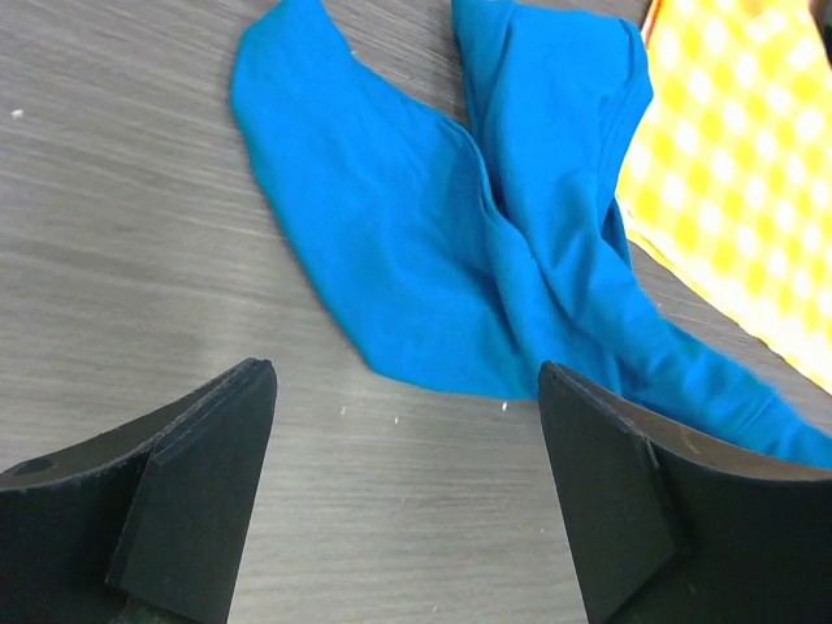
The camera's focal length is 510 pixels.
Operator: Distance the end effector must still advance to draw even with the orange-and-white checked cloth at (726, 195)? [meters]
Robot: around 0.285 meters
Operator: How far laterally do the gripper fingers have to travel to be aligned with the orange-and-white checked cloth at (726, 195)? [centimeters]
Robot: right: 28.0 centimeters
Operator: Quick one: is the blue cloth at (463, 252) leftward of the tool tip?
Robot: no
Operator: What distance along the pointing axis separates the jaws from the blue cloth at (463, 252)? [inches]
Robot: around 5.4 inches
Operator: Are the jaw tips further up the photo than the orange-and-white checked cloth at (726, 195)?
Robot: no
